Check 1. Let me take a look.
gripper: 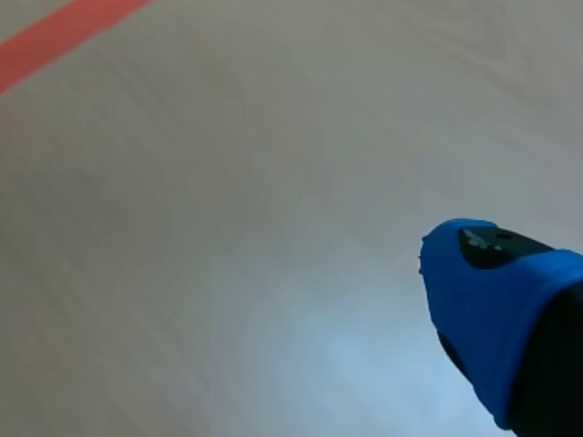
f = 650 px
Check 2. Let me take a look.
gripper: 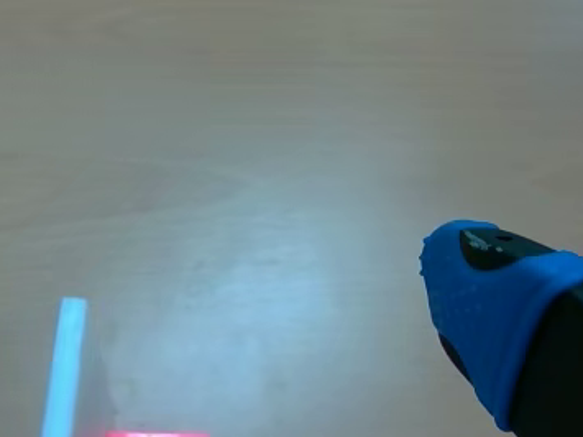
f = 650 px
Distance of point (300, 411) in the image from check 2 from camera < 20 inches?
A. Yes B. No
A.
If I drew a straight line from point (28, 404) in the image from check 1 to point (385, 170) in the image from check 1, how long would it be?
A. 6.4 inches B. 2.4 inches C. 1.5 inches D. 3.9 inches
A.
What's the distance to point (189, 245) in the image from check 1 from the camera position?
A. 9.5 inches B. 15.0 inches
A.
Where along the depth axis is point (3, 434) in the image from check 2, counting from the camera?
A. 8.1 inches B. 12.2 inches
A.
